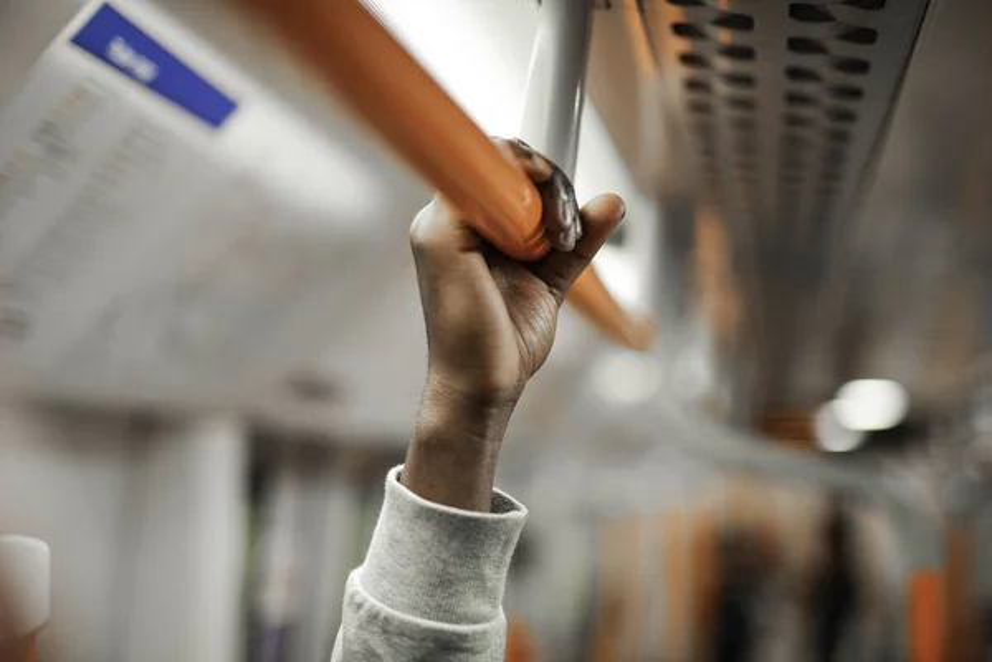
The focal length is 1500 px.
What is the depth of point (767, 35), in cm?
99.1
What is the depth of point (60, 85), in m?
1.055
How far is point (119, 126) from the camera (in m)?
1.143
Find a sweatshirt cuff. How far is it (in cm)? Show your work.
Pixel: (442, 556)
Endpoints: (367, 555), (510, 558)
Size in the image = sqrt((510 - 367)^2 + (558 - 555)^2) = 143 px
Real size: about 9.0 cm
Depth = focal length * real size / size in the image = 1500 * 9.0 / 143 = 94.4 cm
